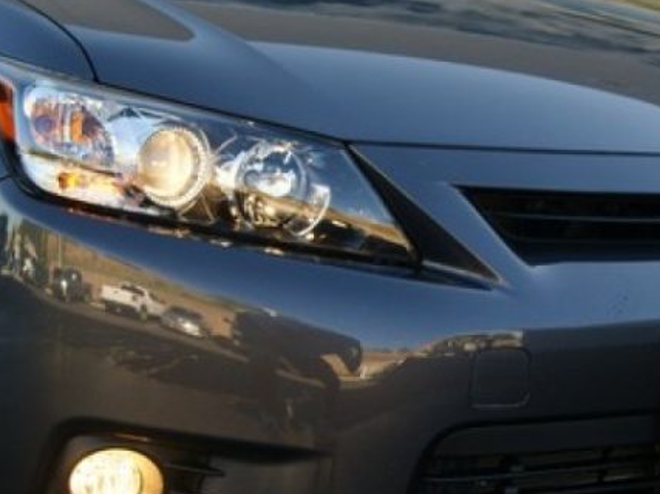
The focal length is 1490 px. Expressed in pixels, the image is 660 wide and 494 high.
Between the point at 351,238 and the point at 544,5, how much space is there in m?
0.93

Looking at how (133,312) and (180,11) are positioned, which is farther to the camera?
(180,11)

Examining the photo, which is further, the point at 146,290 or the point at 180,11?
the point at 180,11

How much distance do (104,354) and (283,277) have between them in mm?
232

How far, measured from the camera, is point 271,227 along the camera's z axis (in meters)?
1.83

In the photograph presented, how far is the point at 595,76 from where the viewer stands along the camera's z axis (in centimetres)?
219

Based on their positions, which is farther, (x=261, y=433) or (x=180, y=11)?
(x=180, y=11)

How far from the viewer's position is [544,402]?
5.97 ft

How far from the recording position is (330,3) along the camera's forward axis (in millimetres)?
2286

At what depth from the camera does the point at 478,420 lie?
181 centimetres

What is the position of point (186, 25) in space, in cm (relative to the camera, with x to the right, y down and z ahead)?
(-19, -30, 204)

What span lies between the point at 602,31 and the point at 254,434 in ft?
3.38

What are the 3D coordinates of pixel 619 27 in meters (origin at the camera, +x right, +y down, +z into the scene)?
(0.49, -0.37, 2.50)

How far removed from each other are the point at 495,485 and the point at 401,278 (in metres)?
0.30

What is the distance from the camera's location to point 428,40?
2183 millimetres

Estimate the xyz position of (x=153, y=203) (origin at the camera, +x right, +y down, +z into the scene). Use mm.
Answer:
(-214, -53, 1832)

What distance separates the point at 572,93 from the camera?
2.11 meters

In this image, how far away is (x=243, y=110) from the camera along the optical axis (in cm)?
188

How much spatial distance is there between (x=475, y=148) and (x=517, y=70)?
10.7 inches

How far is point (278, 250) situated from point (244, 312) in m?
0.10

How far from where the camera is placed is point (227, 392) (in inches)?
70.0
